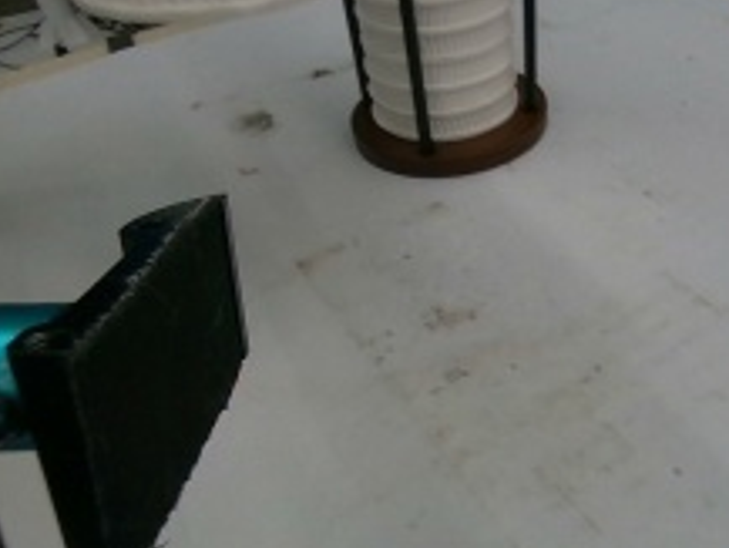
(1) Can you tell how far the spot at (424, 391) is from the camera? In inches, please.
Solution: 10.3 inches
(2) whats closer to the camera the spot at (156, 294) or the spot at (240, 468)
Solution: the spot at (156, 294)
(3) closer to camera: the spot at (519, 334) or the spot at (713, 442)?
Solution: the spot at (713, 442)
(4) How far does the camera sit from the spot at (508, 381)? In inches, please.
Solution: 10.1 inches
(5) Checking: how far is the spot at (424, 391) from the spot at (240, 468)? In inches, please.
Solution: 2.7 inches
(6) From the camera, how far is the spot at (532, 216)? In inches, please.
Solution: 13.0 inches
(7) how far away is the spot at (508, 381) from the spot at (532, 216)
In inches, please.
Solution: 3.9 inches
